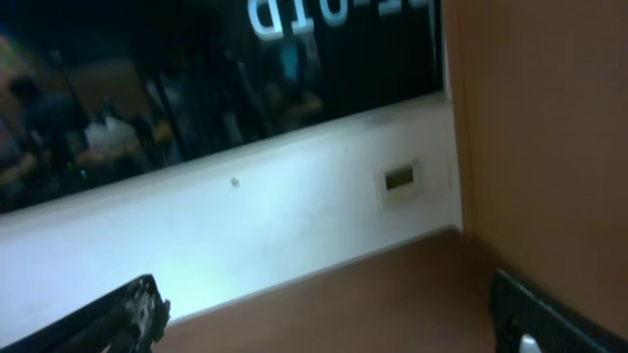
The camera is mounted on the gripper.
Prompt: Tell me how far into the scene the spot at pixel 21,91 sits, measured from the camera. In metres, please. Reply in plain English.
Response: The spot at pixel 21,91 appears at a camera distance of 0.591m.

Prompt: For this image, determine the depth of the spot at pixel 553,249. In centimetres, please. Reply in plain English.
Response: The spot at pixel 553,249 lies at roughly 62.5cm from the camera.

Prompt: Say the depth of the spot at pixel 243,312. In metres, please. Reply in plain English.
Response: The range from the camera to the spot at pixel 243,312 is 0.810m.

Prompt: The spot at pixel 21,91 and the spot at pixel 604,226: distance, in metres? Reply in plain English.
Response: In the real scene, the spot at pixel 21,91 and the spot at pixel 604,226 are separated by 1.047m, point to point.

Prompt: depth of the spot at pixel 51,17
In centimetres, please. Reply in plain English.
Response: The spot at pixel 51,17 appears at a camera distance of 56.2cm.

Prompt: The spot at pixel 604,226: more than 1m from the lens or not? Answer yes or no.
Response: no

